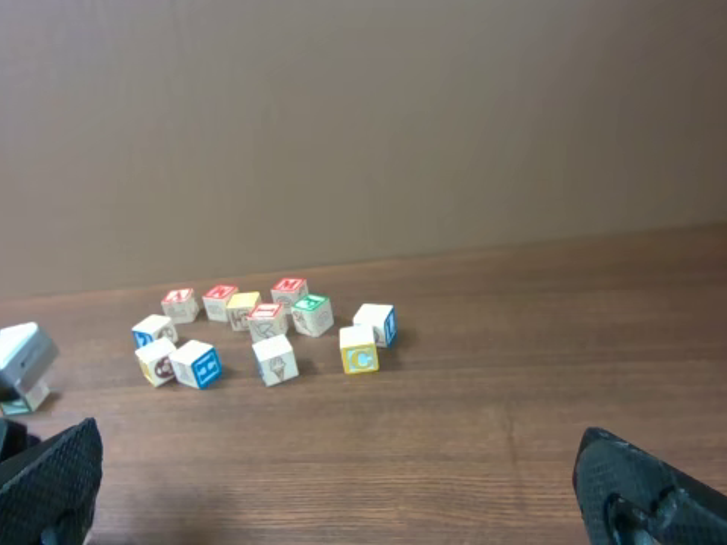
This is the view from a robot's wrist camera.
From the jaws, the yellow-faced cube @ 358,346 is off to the right as seen in the photo.
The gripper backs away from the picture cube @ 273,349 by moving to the right.
